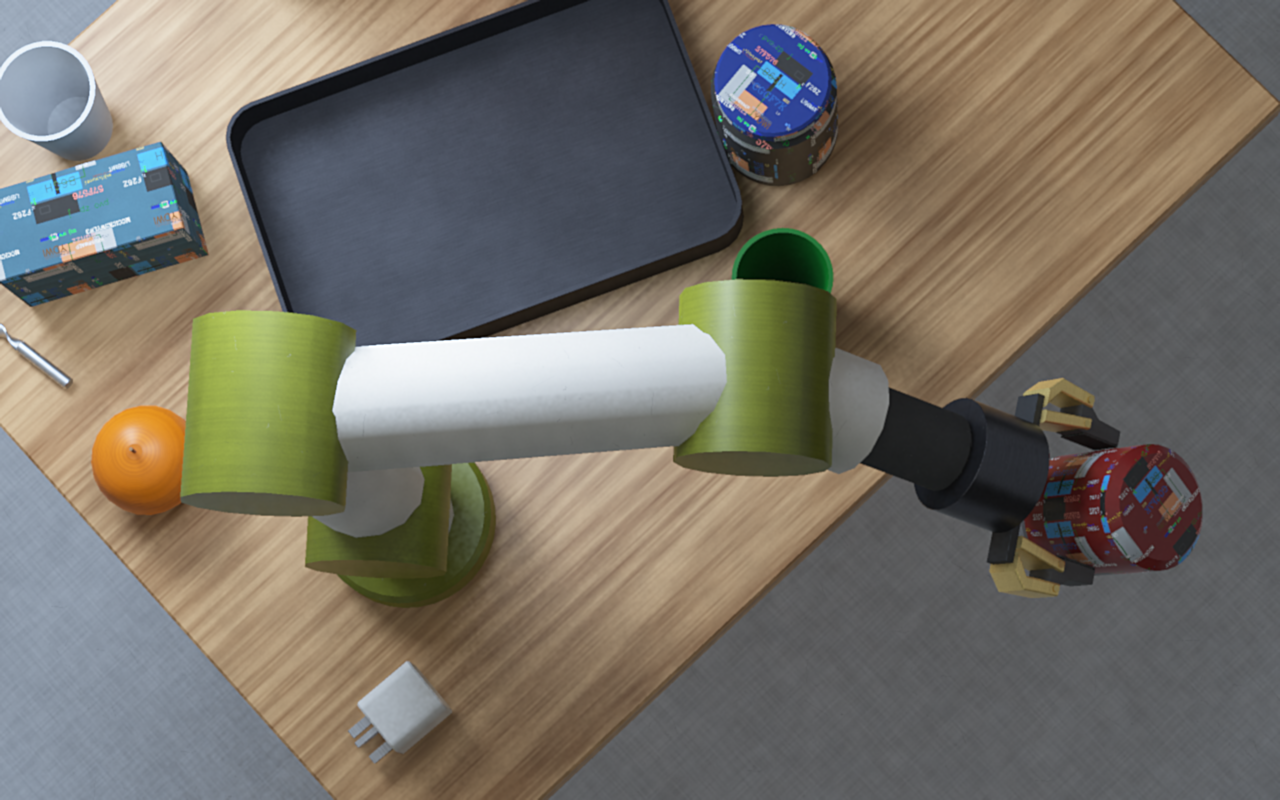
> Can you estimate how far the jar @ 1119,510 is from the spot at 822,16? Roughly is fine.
0.5 metres
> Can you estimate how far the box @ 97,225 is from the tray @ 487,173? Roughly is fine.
0.3 metres
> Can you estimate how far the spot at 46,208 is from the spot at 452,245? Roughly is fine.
0.3 metres
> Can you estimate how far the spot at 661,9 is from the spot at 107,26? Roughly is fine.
0.4 metres
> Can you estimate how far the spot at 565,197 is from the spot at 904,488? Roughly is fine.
0.7 metres
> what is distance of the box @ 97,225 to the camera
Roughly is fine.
1.9 metres
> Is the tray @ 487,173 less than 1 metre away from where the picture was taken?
No
